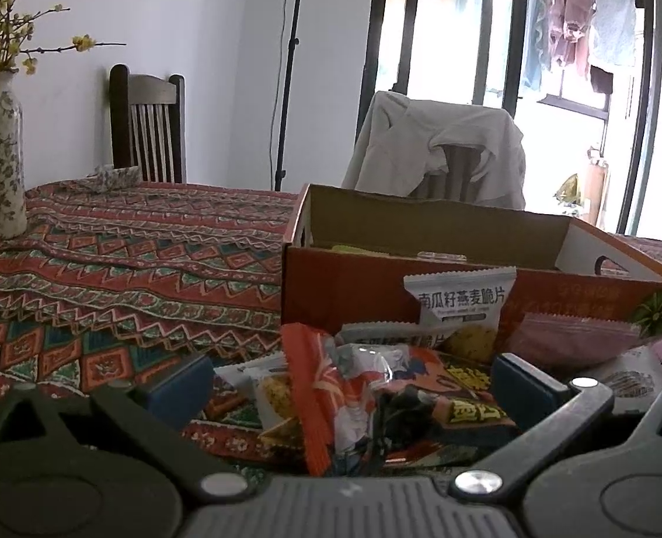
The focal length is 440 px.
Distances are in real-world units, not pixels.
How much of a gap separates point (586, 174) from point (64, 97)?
4169mm

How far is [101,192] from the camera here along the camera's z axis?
25.54 inches

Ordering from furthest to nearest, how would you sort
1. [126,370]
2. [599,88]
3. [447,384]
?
[599,88], [126,370], [447,384]

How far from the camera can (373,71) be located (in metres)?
1.95

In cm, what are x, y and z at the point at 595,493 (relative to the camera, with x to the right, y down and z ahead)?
(3.9, 3.4, 5.0)

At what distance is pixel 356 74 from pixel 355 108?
169 mm

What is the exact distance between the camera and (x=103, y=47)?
73.6cm

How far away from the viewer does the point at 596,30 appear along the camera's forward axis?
240.5 cm

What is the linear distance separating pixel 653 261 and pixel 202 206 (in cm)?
57.3

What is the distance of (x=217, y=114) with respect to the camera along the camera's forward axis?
66.00 inches

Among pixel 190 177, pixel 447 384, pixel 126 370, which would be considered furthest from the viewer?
pixel 190 177

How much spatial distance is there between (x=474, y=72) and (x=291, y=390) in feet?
7.29

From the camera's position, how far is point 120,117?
32.05 inches

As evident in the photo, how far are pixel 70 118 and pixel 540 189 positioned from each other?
3777 millimetres

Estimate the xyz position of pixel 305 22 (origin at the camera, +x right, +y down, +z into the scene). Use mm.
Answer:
(-133, -1140, 1797)

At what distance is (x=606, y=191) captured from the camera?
3453mm

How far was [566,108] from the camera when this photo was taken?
3328 millimetres

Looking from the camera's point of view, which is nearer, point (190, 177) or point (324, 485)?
point (324, 485)

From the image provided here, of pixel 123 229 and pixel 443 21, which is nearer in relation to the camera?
pixel 123 229

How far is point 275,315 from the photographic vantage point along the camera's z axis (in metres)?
0.33

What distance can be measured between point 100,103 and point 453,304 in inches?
33.85

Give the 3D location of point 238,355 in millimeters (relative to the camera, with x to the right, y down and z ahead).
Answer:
(-59, 55, 269)

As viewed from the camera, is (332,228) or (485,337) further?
(332,228)
